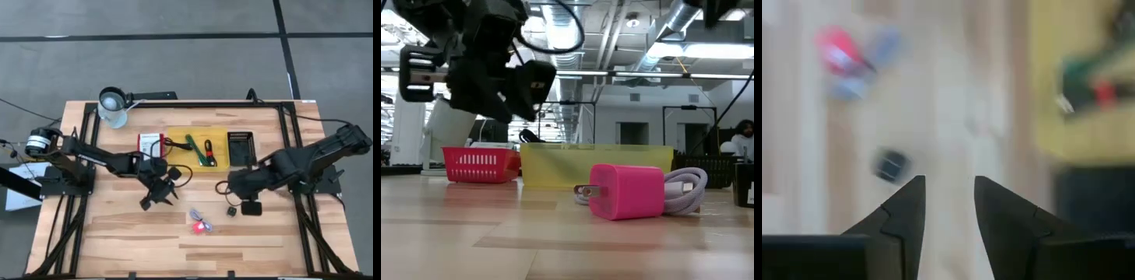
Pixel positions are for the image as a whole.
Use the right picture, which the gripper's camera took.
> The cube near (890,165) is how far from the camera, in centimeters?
That's 27cm.
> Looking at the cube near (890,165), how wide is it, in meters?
0.03m, roughly.
